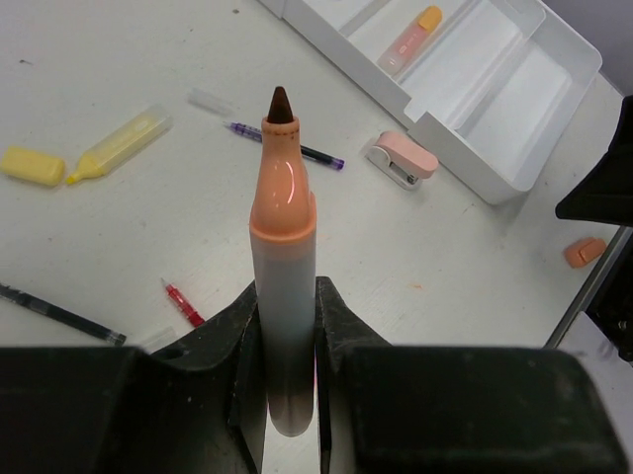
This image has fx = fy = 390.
- Could you estimate how far point (611,408) is from the camera? In inches, please. Just the number.
= 15.8
- So how far is point (144,45) from point (511,297)? In inches, please. Just the number.
= 17.7
- Which one's further back, point (425,244) or point (621,176)?
= point (425,244)
- How much farther than point (364,338) is point (144,45) from the camera? In inches, please. Just the number.
= 11.2
- What's the camera's distance to point (60,124)? In inches, please. Just the number.
= 13.0
- Depth to point (511,297), please. In inches, please. Just the number.
= 16.0
